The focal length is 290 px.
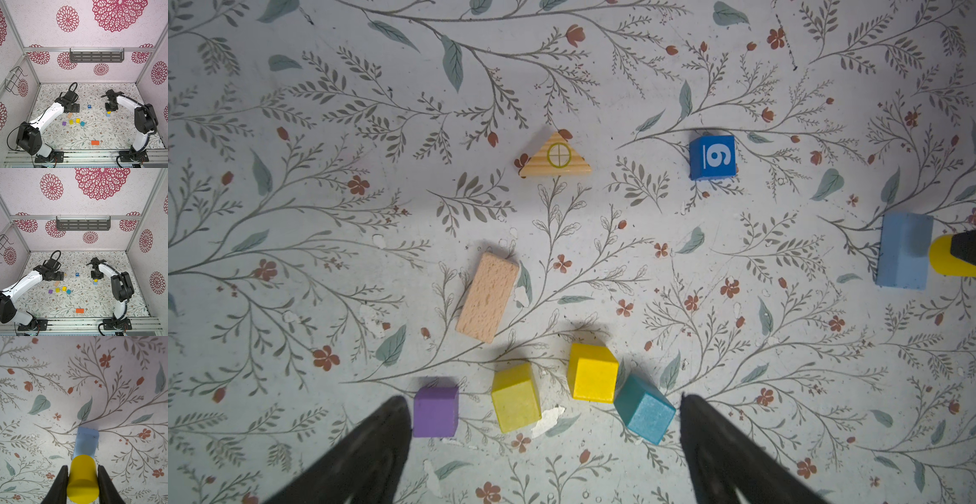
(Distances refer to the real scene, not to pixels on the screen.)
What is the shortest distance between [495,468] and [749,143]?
13.05 inches

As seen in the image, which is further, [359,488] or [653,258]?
[653,258]

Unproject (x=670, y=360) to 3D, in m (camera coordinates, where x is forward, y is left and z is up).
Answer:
(0.253, -0.083, -0.087)

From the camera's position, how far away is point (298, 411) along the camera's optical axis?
205mm

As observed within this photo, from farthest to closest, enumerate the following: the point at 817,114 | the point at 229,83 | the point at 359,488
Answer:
the point at 817,114, the point at 229,83, the point at 359,488

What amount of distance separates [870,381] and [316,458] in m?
0.47

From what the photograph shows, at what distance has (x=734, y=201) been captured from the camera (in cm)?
25.7

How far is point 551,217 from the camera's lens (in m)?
0.23

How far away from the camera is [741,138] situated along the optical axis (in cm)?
25.6

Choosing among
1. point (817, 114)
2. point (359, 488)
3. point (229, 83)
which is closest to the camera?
point (359, 488)

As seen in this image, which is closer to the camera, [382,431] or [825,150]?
[382,431]

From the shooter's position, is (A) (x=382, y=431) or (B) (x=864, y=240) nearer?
(A) (x=382, y=431)

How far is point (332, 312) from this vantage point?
8.16 inches

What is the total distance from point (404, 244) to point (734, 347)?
286 millimetres

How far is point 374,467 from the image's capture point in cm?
7.1

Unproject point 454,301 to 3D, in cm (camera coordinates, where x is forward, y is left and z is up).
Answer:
(22.2, 9.4, -3.7)

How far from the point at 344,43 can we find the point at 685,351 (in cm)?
35.5

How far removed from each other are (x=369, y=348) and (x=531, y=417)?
0.13 meters

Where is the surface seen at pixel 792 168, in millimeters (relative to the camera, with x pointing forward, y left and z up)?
(264, -189, 67)

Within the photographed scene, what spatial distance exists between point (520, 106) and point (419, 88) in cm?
7.7

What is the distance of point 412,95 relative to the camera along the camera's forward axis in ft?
0.69

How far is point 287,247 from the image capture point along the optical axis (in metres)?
0.20

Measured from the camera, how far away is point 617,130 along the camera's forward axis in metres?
0.24
